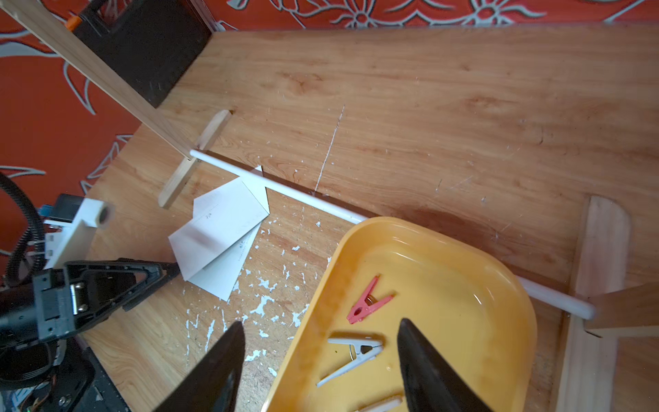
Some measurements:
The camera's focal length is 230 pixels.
**Question:** How far into the scene is the white rod at (x=561, y=301), counting from the camera?
**Answer:** 20.2 cm

**Question:** Does reaching the white rod at (x=561, y=301) mean moving the hand left or right?
**Answer:** right

